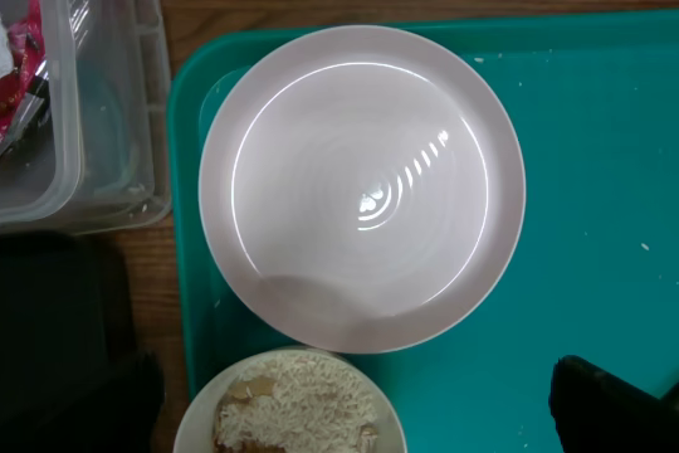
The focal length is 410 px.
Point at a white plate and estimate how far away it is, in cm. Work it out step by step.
Location: (364, 169)
Opposite edges: (362, 25), (362, 351)
Span in pixels = 351 − 25 = 326 px
Real span ≈ 18.5 cm
Depth = focal length × real span / span in pixels = 410 × 18.5 / 326 = 23.3 cm
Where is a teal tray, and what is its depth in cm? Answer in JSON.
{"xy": [626, 87], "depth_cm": 26.1}
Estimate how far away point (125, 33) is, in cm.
22.4
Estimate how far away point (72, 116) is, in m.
0.149
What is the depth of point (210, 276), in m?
0.248
